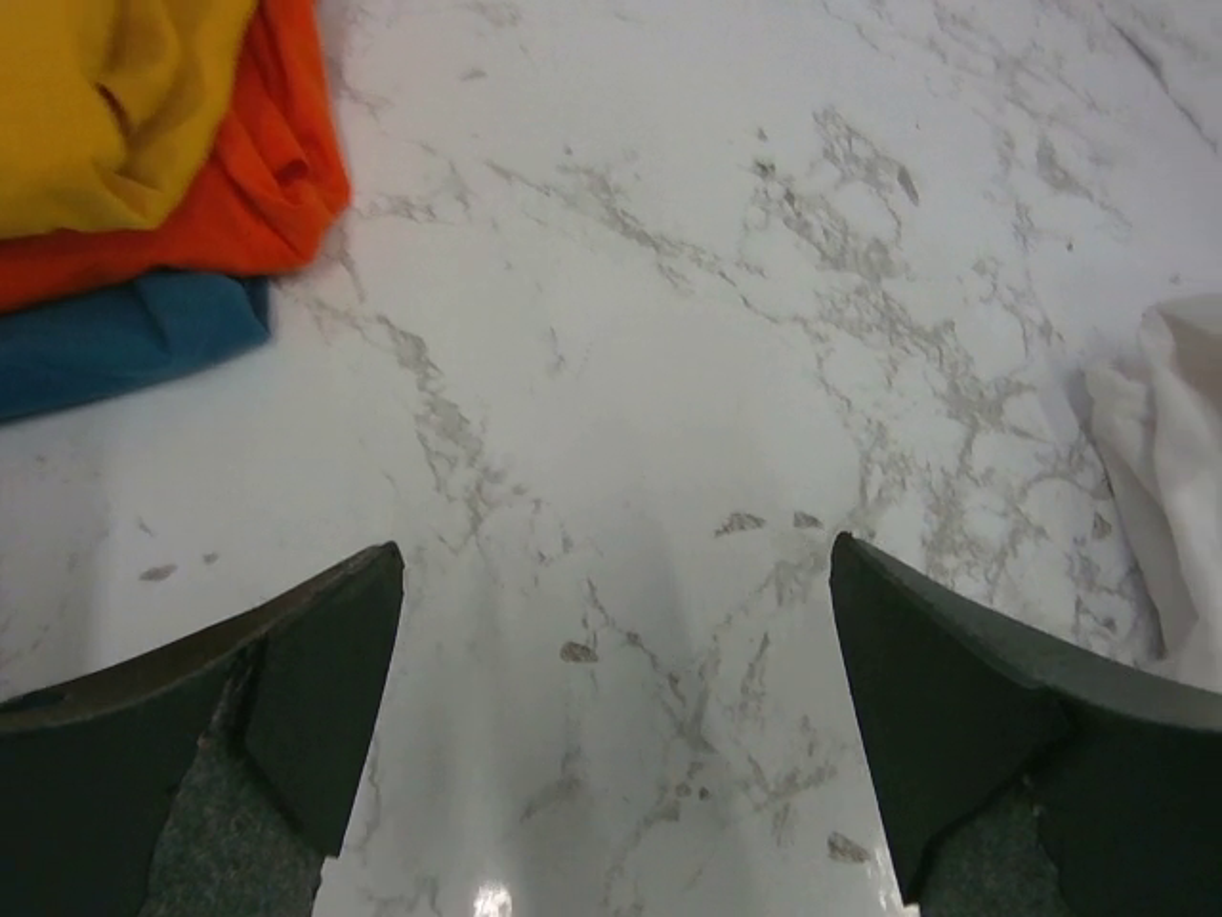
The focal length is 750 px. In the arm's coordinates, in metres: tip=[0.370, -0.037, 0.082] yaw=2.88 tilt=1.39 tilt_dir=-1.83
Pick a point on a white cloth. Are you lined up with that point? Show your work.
White cloth: at (1156, 405)
Spot straight below the gripper: (617, 649)
Offset right in the picture ≈ 0.157 m
Offset up in the picture ≈ 0.063 m
Picture right, in the arm's axes = (cos(yaw), sin(yaw)) = (cos(2.88), sin(2.88)) = (-0.966, 0.259)
Picture up, in the arm's axes = (-sin(yaw), cos(yaw)) = (-0.259, -0.966)
Move = offset right × picture right + offset up × picture up = 0.157 × (-0.966, 0.259) + 0.063 × (-0.259, -0.966) = (-0.168, -0.020) m
Goal = tip + move = (0.370, -0.037) + (-0.168, -0.020) = (0.202, -0.057) m
Length of the move = √((-0.168)² + (-0.020)²) = 0.169 m
Lined up (within 0.02 m)? 0.169 ≥ 0.02, so no
